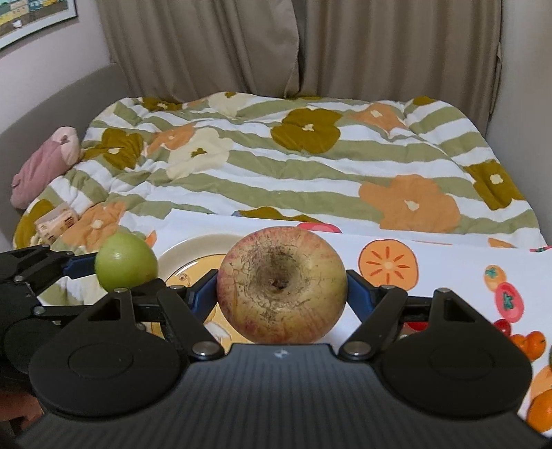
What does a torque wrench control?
How tightly a bolt is turned
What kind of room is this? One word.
Bedroom
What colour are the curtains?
Greyish beige
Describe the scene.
A black gripper holds a round, reddish-yellow fruit in front of a white table with fruit prints, a plate and some small orange and red fruits. A green fruit is at the left, near another black device. Behind the table is a bed with a striped, floral cover, and curtains hang at the back.
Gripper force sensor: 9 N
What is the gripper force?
The gripper force reads 9 N.
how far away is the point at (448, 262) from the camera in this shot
Around 11.5 inches
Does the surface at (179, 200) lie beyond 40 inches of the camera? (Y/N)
N
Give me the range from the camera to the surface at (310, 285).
Around 4.3 inches
